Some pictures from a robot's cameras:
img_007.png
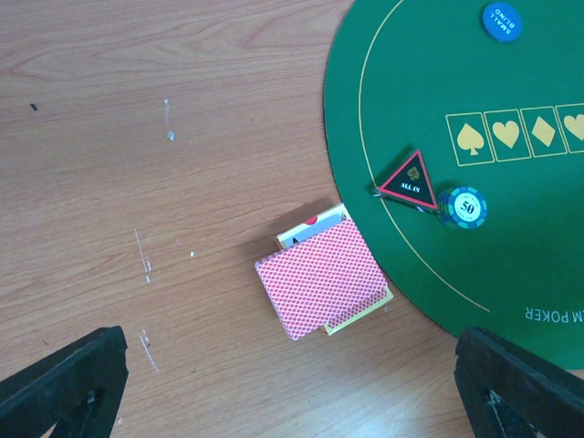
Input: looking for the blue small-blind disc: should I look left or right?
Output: Right
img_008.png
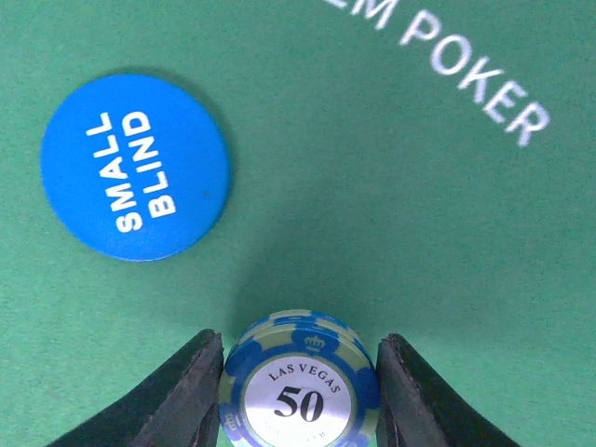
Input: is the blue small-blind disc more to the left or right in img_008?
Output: Left
